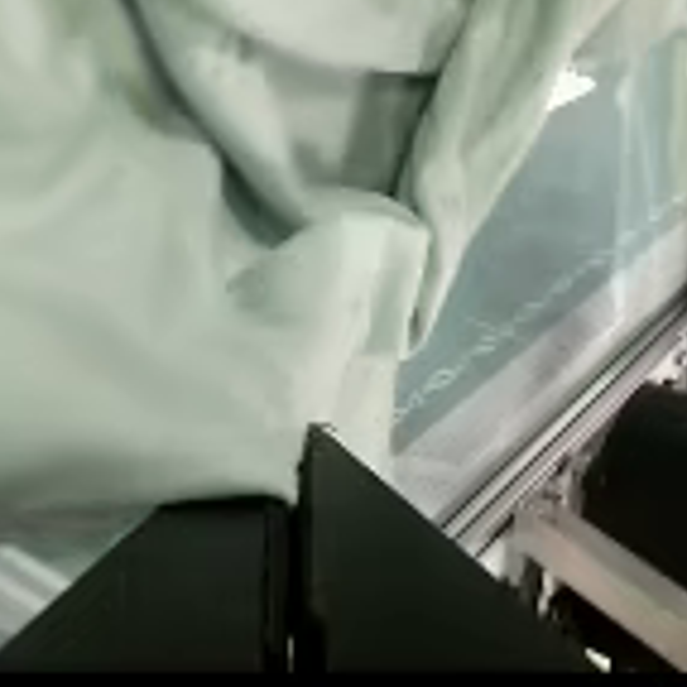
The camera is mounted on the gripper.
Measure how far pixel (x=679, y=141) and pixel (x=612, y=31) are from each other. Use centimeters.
I get 12.8 centimeters.
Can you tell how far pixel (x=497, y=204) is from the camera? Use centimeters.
41.3 centimeters from the camera.
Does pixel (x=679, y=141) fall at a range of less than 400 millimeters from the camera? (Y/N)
N
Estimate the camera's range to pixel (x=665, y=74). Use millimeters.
Depth: 517 millimeters.
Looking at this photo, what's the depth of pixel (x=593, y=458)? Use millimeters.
Maybe 553 millimeters.
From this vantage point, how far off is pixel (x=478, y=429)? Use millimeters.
Its depth is about 459 millimeters.
